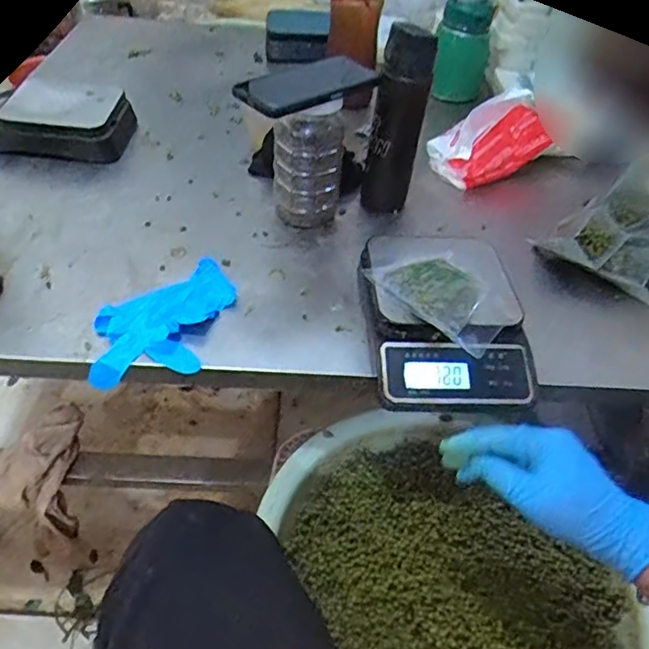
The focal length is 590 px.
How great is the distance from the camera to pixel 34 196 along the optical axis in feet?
2.43

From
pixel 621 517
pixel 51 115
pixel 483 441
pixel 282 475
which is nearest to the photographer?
pixel 621 517

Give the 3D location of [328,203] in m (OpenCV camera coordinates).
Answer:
(0.004, -0.150, 0.727)

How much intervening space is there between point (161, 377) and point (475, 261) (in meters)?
0.33

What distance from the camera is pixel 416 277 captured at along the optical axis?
0.57 metres

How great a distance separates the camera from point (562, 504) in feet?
1.32

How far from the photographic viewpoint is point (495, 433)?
436mm

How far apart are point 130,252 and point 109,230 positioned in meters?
0.06

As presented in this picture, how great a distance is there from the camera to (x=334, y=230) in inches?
28.66

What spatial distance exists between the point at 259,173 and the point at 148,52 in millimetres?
465

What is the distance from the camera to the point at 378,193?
78.9 cm

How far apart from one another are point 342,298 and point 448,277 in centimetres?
13.7

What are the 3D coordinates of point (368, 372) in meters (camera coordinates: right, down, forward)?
(0.042, 0.046, 0.568)

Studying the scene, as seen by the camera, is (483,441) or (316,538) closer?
(483,441)

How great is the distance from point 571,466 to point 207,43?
103.9cm

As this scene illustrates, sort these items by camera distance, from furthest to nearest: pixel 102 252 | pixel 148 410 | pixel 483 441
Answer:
pixel 148 410, pixel 102 252, pixel 483 441

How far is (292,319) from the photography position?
619mm

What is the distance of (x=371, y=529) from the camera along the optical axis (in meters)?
0.61

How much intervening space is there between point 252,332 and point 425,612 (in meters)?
0.31

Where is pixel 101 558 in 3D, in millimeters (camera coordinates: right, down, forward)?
(-330, 346, 870)

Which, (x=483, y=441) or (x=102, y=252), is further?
(x=102, y=252)

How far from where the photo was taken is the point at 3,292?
618mm
